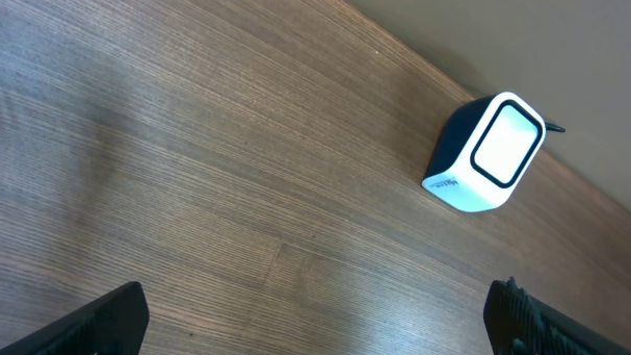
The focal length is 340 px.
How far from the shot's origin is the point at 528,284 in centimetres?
47.2

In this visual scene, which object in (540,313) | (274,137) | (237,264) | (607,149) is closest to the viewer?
(540,313)

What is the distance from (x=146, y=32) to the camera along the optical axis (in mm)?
307

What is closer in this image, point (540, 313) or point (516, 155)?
point (540, 313)

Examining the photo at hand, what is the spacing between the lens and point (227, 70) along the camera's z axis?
0.333m

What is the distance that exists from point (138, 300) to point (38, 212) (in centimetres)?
23.9

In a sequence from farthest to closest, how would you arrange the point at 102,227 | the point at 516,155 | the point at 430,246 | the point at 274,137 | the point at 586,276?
the point at 586,276 > the point at 430,246 > the point at 516,155 > the point at 274,137 > the point at 102,227

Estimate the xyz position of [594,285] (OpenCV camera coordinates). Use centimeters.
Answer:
(45.0, 17.5, 53.3)

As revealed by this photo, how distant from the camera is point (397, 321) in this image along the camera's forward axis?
380 millimetres

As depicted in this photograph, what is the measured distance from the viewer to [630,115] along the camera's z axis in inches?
15.77

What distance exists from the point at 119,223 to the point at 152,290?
64mm

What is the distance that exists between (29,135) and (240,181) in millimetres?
169

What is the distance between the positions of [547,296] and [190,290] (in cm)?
49.4

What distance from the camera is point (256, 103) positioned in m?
0.341

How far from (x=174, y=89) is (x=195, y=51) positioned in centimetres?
4.4

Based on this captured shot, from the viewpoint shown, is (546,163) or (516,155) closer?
(516,155)

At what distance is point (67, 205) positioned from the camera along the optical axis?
270 millimetres

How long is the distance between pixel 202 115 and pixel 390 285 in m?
0.272

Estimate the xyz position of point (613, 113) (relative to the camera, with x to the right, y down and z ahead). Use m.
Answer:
(0.368, -0.078, 0.409)

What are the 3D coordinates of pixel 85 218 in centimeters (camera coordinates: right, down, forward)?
(-18.7, 3.3, 27.4)

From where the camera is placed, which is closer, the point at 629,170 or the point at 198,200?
the point at 198,200

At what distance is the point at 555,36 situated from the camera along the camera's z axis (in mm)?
345

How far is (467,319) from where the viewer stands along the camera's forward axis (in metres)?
0.421
